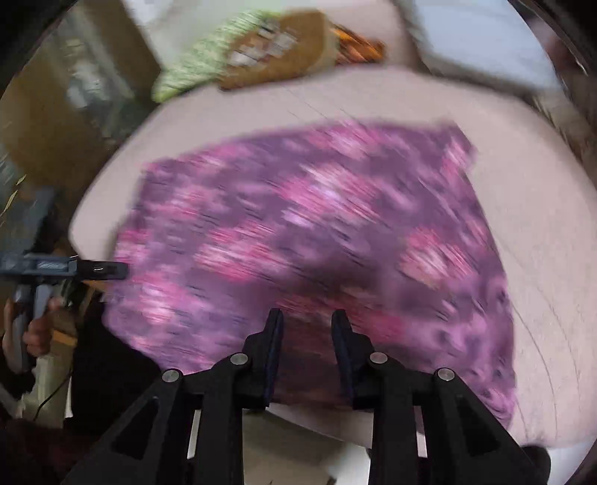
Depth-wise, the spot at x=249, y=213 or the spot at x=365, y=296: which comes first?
spot at x=365, y=296
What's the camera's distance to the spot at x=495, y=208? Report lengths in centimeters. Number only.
13.4
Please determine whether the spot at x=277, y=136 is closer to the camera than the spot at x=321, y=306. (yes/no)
No
